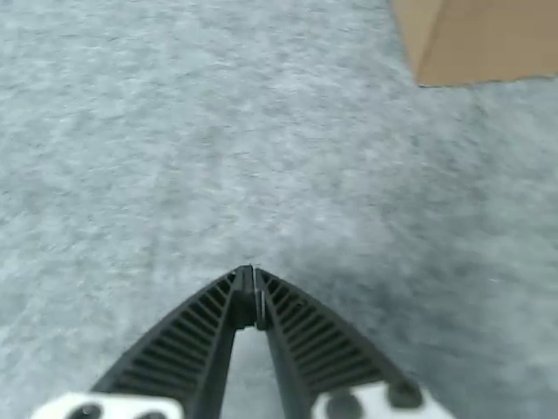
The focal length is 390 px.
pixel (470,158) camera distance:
18.8cm
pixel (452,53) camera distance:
18.7cm
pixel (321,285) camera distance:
16.9cm
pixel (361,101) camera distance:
20.5cm
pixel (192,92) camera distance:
21.4cm
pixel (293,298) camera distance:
11.4cm
